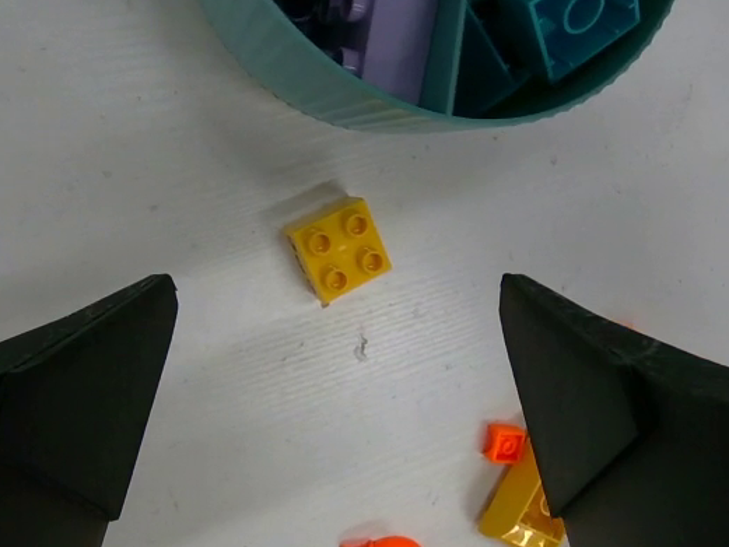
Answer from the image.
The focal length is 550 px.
Tell me how wide the yellow square plastic brick at x=337, y=244 is.
(A) 6.5 centimetres
(B) 4.6 centimetres
(C) 3.2 centimetres
-> C
